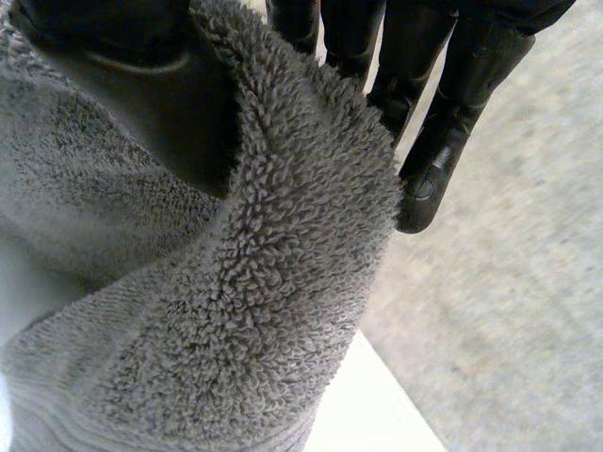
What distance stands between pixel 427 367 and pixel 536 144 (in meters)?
0.417

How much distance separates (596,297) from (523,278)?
9.6 centimetres

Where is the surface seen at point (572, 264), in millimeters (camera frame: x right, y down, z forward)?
(416, 63, 557)

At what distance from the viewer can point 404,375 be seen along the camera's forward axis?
682mm

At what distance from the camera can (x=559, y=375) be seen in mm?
565

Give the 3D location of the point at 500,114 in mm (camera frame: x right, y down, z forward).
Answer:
(331, -177, 602)

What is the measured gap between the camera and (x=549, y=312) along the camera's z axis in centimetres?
57.1

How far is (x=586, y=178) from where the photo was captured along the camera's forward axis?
1.802 ft

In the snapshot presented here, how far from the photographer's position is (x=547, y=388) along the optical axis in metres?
0.573

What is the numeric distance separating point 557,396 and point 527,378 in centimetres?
4.5

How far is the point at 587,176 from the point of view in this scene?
54.9 cm

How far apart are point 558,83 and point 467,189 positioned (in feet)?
0.668

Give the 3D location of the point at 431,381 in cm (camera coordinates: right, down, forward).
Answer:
(23.9, 28.4, 65.8)

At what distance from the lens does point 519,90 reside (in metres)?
0.588

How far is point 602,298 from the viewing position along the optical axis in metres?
0.541

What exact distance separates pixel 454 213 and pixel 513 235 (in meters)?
0.096

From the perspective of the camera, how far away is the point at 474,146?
62.1 cm

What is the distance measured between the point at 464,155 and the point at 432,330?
0.309 metres
